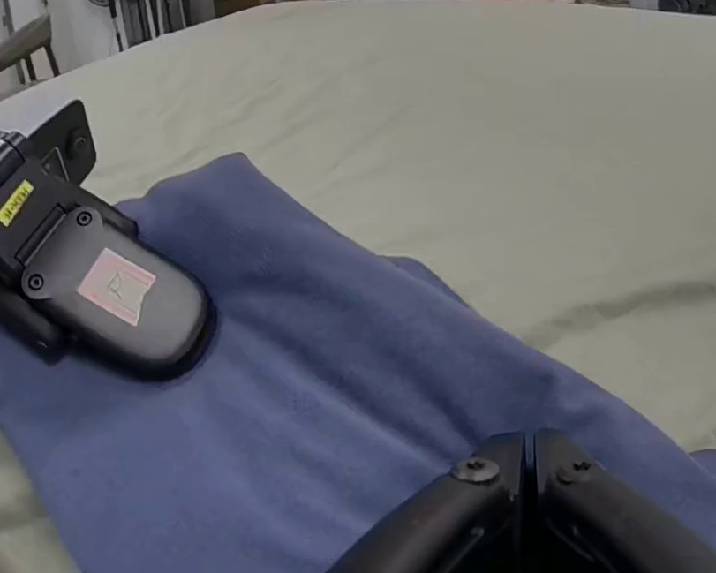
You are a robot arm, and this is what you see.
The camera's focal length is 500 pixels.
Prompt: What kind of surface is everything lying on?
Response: It is a broad surface covered with a pale, slightly wrinkled cloth.

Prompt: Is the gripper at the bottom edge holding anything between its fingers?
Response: No, its two dark fingers look closed together with nothing visible between them.

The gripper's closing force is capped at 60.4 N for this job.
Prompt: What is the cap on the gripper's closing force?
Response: 60.4 N

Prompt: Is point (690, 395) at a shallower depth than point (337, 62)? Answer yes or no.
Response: yes

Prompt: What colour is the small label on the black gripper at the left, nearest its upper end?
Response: Bright yellow

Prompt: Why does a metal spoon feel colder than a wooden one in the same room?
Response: Metal conducts heat away from your hand faster than wood does.

